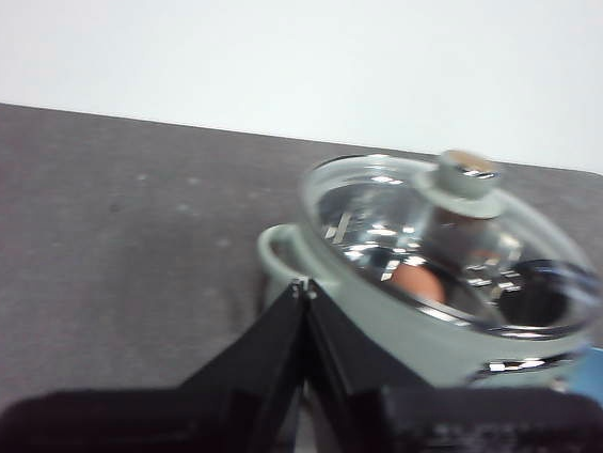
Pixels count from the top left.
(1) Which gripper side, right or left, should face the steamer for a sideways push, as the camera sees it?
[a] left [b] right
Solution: b
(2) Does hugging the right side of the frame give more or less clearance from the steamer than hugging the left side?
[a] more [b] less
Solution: b
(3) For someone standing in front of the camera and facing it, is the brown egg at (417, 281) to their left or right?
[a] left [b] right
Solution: a
